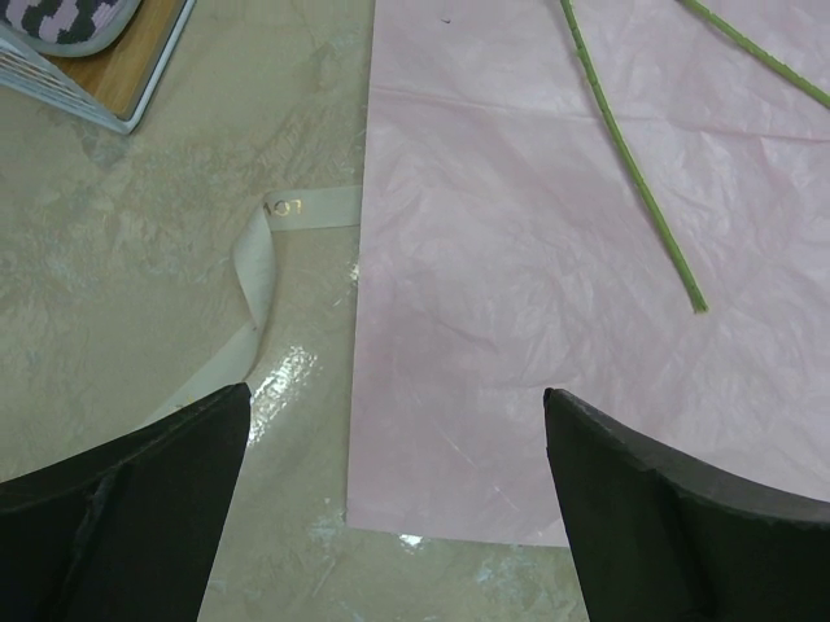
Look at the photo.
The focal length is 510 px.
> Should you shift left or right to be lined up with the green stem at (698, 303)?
right
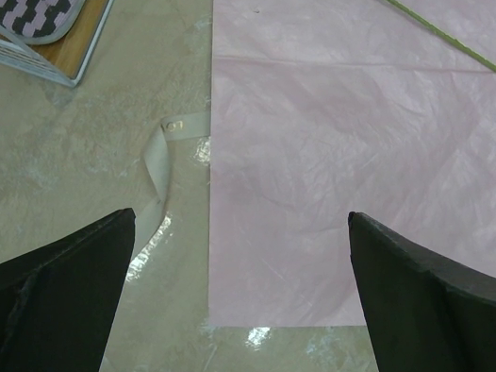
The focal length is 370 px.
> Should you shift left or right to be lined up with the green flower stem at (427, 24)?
right
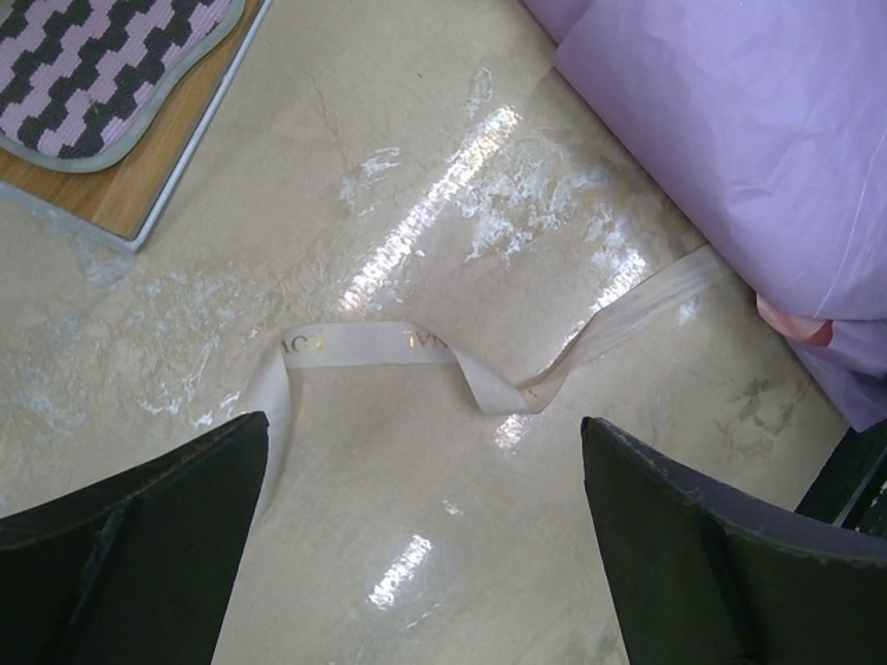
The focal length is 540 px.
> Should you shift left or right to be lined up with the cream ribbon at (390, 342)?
left
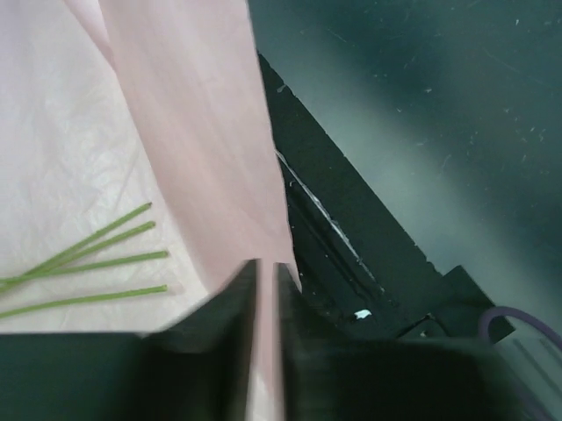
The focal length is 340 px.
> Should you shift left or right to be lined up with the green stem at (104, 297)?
left
